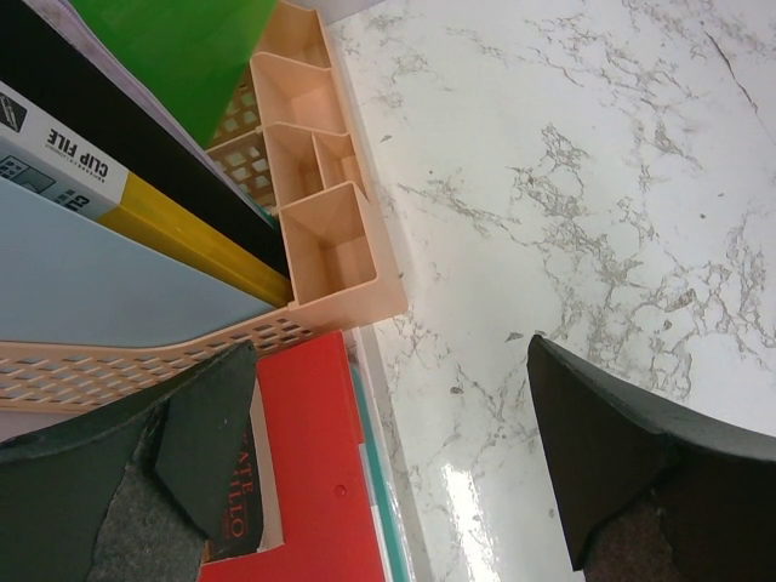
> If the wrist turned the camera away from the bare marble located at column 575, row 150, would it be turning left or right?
left
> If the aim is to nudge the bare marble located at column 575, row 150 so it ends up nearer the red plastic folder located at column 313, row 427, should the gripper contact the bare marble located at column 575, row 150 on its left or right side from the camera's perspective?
right
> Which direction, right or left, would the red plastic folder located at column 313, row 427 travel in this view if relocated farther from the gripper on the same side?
left
